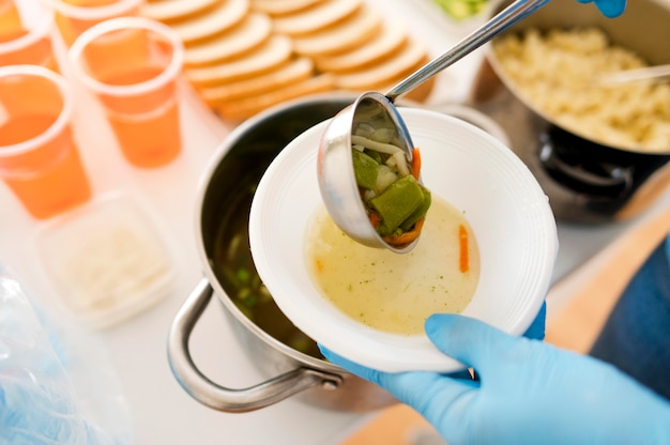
d(the orange plastic cup near (135, 85), the slice of bread near (275, 97)) = 11.7 cm.
viewer distance to the plastic container lid = 56.8 cm.
point (521, 320) depth (from camera) = 42.0 cm.
the ladle bowl near (343, 165) → point (504, 292) length = 11.5 cm.
the orange plastic cup near (135, 85) distance to camera = 60.9 cm.
nearer item, the ladle bowl near (343, 165) vs the slice of bread near (275, 97) = The ladle bowl.
point (504, 292) distance from lens = 44.3 cm.
